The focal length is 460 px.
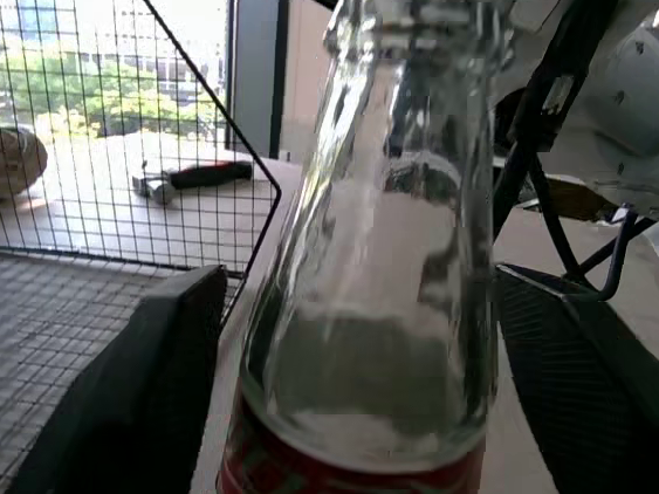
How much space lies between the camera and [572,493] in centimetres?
7.1

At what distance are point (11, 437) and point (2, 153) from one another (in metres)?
0.357

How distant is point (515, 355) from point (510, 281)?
0.049ft

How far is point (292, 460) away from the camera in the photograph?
0.234 ft

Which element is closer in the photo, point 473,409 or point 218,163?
point 473,409

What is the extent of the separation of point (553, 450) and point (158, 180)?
513 millimetres

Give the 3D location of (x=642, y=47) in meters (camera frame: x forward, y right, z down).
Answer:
(0.209, 0.140, -0.090)

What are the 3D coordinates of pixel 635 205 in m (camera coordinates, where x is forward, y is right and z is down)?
(0.250, 0.164, -0.022)

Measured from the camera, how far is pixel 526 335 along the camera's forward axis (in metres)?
0.085

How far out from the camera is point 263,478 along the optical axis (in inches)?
2.88

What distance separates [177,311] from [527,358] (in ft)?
0.202

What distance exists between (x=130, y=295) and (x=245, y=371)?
259 mm

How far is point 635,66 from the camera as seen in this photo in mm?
207

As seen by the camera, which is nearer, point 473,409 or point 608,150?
point 473,409

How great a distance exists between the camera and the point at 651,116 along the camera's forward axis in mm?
217

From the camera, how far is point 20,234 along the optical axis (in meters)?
0.379

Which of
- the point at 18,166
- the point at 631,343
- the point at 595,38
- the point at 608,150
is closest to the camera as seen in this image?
the point at 631,343

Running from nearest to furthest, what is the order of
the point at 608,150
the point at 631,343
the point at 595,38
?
the point at 631,343
the point at 595,38
the point at 608,150

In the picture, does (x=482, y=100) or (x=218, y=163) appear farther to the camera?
(x=218, y=163)

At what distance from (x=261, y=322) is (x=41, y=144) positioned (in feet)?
1.722

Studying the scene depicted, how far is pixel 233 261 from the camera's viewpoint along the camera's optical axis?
36.5 centimetres

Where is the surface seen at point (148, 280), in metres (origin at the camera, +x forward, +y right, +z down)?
(0.328, -0.130, 0.024)

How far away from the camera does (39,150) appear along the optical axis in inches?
19.09
